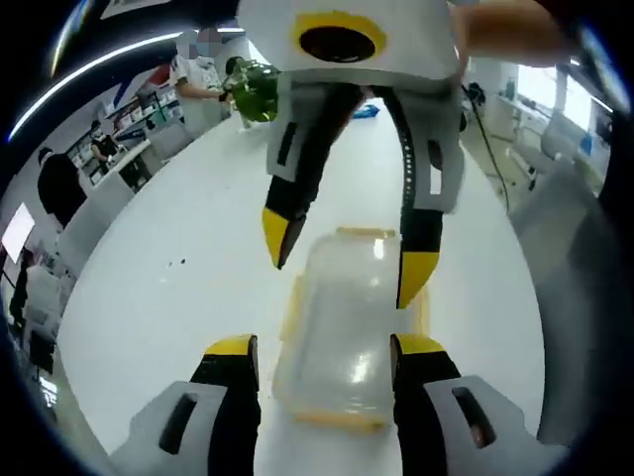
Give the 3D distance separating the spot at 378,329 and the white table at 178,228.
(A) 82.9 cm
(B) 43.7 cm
B
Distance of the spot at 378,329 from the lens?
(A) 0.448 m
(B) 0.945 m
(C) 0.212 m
C
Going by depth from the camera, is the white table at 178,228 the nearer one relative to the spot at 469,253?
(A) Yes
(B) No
B
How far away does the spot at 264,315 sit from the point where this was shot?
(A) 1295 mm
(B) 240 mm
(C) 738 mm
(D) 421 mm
B
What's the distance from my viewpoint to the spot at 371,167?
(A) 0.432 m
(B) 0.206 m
A
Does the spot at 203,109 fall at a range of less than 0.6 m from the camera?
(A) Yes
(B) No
B
